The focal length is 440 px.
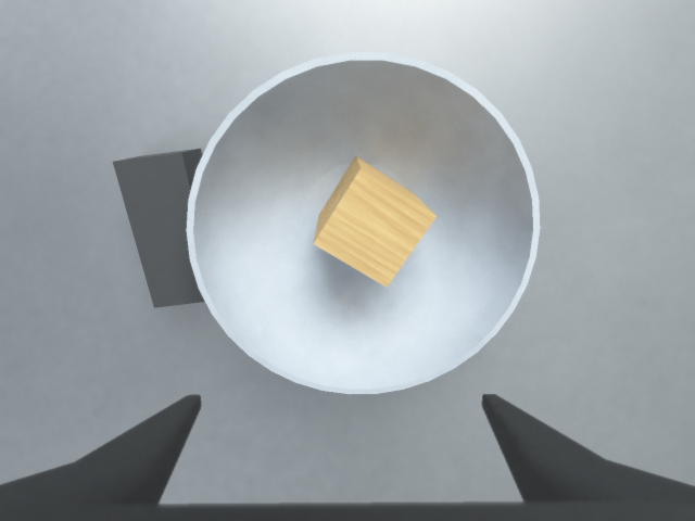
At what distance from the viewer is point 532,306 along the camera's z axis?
270 mm

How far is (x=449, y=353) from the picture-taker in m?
0.226

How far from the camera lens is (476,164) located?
0.218 m

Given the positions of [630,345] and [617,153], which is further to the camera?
[630,345]

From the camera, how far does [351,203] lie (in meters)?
0.184

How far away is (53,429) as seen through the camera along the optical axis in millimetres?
290

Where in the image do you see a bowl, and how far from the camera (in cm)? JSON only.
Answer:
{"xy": [293, 179], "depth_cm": 23.7}

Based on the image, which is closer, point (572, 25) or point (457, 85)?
point (457, 85)

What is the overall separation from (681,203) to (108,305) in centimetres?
34.1

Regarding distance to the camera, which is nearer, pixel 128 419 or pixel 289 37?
pixel 289 37

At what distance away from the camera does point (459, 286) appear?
24.1 centimetres

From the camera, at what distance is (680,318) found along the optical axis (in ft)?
0.903

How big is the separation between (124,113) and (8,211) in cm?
8.9

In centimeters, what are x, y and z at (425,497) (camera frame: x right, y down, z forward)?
(5.6, 17.1, 31.5)

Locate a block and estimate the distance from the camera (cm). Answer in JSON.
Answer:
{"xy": [371, 223], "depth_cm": 18.7}

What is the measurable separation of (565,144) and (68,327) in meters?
0.308

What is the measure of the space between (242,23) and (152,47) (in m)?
0.047

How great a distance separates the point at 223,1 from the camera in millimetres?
215

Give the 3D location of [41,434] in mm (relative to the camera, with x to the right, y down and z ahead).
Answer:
(-203, 116, 292)
